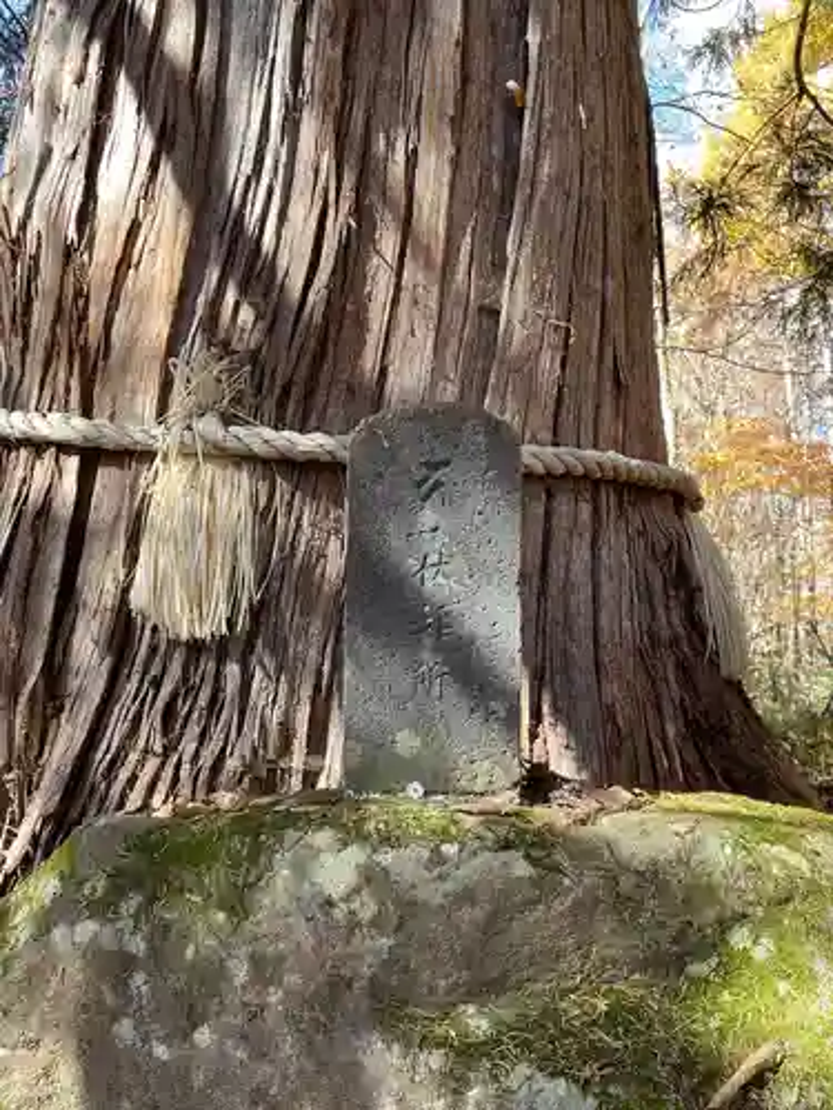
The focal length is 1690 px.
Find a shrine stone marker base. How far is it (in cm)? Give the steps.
Position in the image: (434, 604)
Edges: (429, 791), (434, 409)
Apparent size = √((434 - 429)² + (791 - 409)²) = 382 px
True size ≈ 58.3 cm
Depth = focal length × true size / apparent size = 1690 × 58.3 / 382 = 257.9 cm
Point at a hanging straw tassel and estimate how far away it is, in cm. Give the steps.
Position in the image: (198, 518)
Edges: (194, 638), (203, 354)
Apparent size = √((203 - 194)² + (638 - 354)²) = 284 px
True size ≈ 47.3 cm
Depth = focal length × true size / apparent size = 1690 × 47.3 / 284 = 281.5 cm
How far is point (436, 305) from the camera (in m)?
3.025
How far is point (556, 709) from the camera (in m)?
2.920
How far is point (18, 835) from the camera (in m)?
2.780
